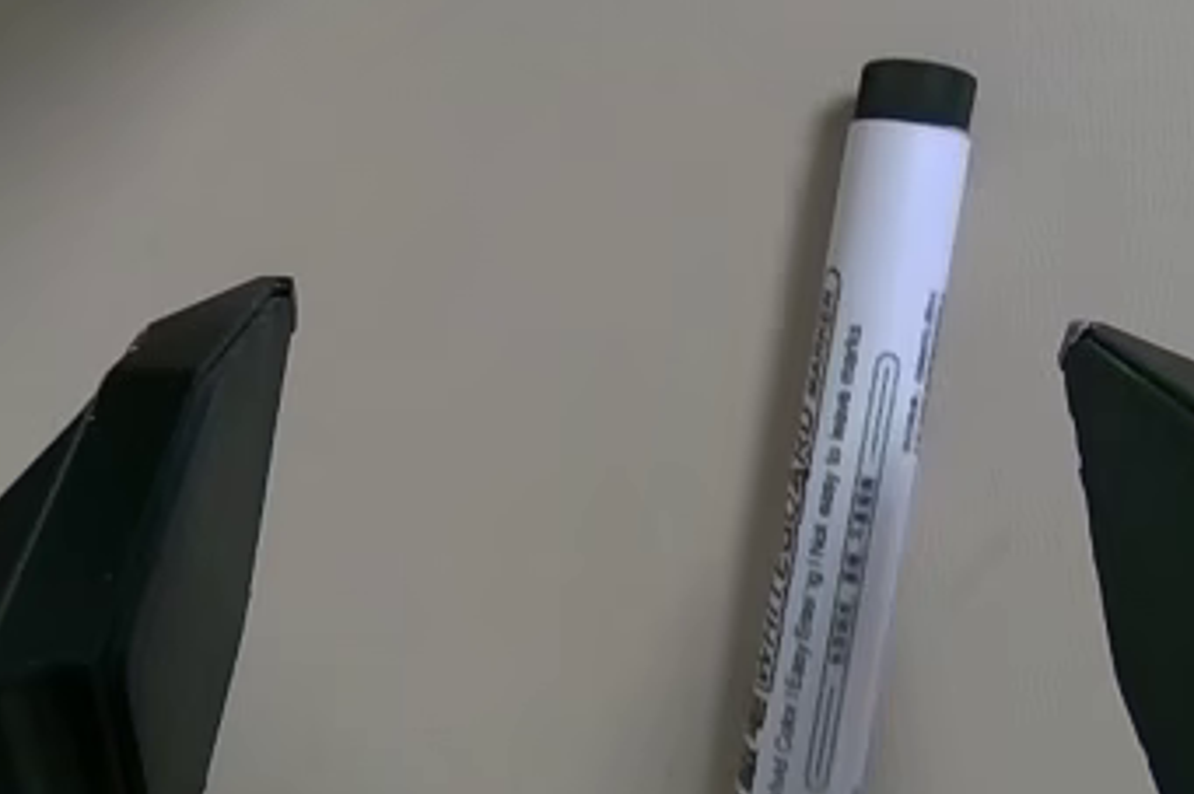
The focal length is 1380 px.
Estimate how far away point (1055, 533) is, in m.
0.158
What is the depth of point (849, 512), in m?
0.152
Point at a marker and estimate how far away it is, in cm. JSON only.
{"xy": [859, 428], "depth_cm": 15.2}
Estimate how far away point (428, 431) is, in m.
0.176
